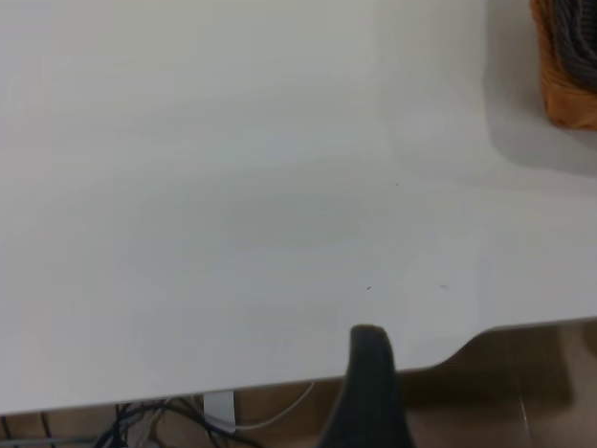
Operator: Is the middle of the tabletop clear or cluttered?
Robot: The middle of the tabletop is clear.
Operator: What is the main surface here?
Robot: A plain white tabletop
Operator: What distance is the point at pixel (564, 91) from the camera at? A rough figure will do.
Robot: Somewhere near 43 cm.
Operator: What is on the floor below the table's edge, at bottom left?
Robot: Cables
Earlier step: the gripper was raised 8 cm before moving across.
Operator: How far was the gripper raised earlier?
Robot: The gripper was raised 8 cm.
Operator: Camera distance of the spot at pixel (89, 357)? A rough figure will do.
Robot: I'd say 47 cm.
